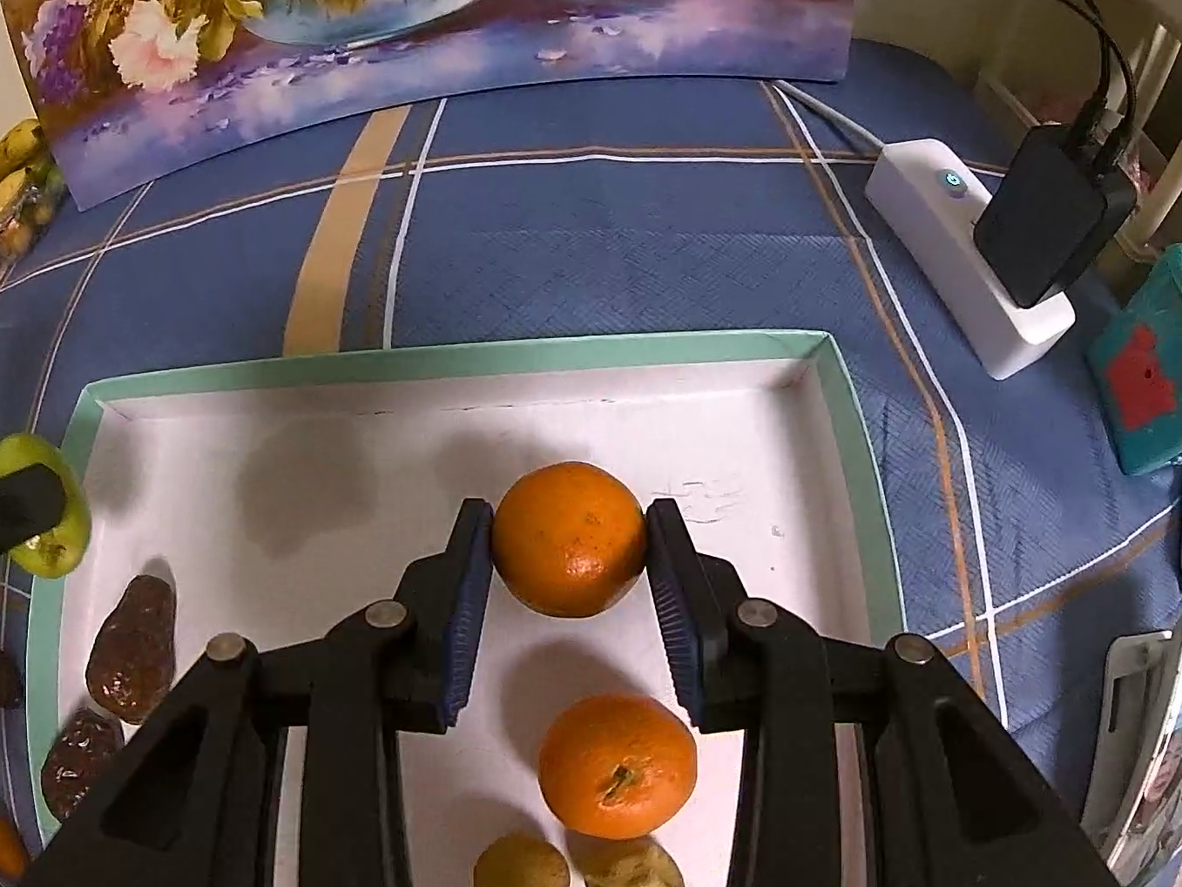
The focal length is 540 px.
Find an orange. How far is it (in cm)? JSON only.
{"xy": [569, 538], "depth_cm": 10.4}
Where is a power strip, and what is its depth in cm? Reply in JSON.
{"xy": [968, 253], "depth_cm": 16.7}
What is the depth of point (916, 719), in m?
0.049
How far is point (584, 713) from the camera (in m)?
0.107
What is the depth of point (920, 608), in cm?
12.9
